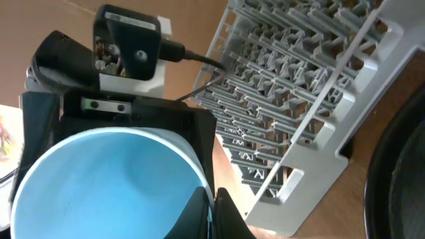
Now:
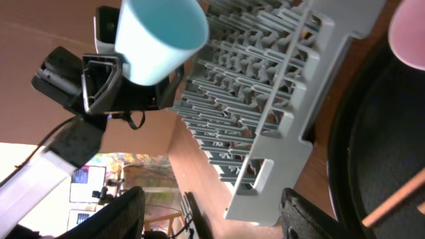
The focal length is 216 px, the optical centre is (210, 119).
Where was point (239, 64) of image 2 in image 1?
[273, 63]
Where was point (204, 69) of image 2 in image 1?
[232, 62]
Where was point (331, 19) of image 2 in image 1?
[401, 28]
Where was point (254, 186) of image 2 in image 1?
[278, 195]
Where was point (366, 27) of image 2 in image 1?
out of view
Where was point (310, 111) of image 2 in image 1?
[354, 126]
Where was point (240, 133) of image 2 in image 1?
[264, 134]
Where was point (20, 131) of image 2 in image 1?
hidden
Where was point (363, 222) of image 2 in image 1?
out of view
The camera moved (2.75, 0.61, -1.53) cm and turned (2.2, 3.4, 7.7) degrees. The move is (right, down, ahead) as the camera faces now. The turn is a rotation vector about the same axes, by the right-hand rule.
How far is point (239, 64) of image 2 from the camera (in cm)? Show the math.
Same point in image 1: (273, 63)
Lens distortion: small
Without the rotation = (273, 63) rotated by (-2.2, -3.4, -7.7) degrees = (252, 66)
Parallax in x = 252 - 239 = 13 px
Pixels from centre = 252 - 210 = 42 px
Depth = (focal length × move right - pixels from centre × move ahead) / parallax = (216 × 2.75 - 42 × (-1.53)) / 13 = (594 - (-64.26)) / 13 = 658.26 / 13 = 50.6 cm
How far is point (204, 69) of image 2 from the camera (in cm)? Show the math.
Same point in image 1: (232, 62)
Lens distortion: small
Without the rotation = (232, 62) rotated by (-2.2, -3.4, -7.7) degrees = (212, 69)
Parallax in x = 212 - 204 = 8 px, too small to triangulate
Depth by eye ≈ 69.9 cm
